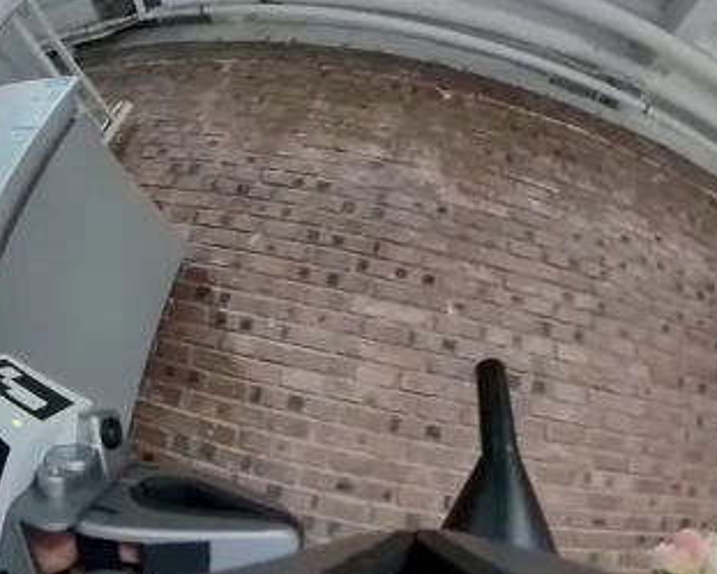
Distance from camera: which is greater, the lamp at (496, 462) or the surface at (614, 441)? the surface at (614, 441)
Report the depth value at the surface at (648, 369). around 33.7 inches
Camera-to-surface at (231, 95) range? around 51.7 inches
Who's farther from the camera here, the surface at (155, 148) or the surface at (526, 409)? the surface at (155, 148)
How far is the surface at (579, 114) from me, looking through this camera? around 50.4 inches
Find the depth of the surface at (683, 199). around 44.2 inches
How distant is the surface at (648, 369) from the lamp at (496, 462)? around 36.6 inches
